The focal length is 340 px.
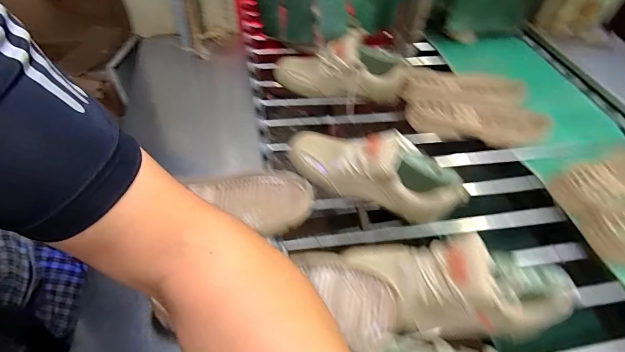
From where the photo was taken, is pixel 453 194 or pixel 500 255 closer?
pixel 500 255

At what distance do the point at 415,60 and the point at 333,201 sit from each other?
508mm

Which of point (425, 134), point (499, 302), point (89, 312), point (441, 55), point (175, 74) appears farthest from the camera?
point (441, 55)

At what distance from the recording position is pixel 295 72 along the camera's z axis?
725 millimetres

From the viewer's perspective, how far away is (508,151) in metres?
0.675

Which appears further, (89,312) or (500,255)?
(89,312)

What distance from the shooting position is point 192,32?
73.3 cm

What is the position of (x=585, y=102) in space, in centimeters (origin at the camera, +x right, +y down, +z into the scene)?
(64.2, -17.3, 79.4)

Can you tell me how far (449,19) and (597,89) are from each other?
392mm

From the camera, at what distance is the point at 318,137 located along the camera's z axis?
582 mm

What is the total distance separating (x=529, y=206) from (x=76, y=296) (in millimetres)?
749

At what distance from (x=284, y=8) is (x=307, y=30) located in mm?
71

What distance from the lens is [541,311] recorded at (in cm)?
39.4

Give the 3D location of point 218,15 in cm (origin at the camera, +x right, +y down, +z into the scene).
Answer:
(-20.7, -35.3, 74.2)

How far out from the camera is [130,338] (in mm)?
561

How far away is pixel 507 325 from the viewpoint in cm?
40.4

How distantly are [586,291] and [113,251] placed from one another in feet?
2.020

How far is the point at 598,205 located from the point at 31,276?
854mm

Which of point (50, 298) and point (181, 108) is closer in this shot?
point (50, 298)

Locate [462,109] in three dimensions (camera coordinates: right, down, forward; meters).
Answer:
(0.318, -0.141, 0.714)

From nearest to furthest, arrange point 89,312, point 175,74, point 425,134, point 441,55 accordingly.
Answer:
point 89,312
point 425,134
point 175,74
point 441,55

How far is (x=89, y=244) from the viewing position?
19.9cm

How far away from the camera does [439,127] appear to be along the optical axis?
2.251 ft
